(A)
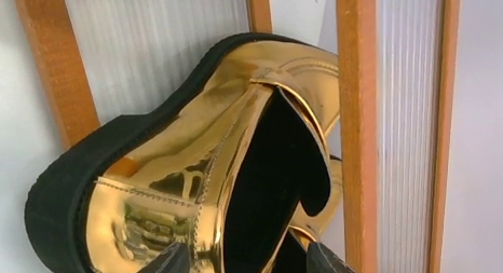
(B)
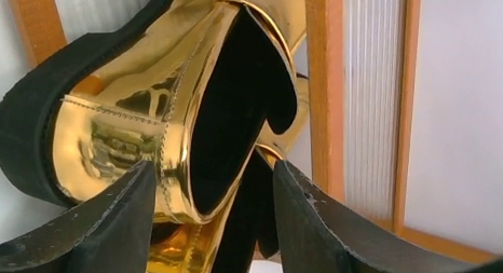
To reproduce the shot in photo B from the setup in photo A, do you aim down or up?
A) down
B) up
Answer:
A
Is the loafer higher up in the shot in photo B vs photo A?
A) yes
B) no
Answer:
A
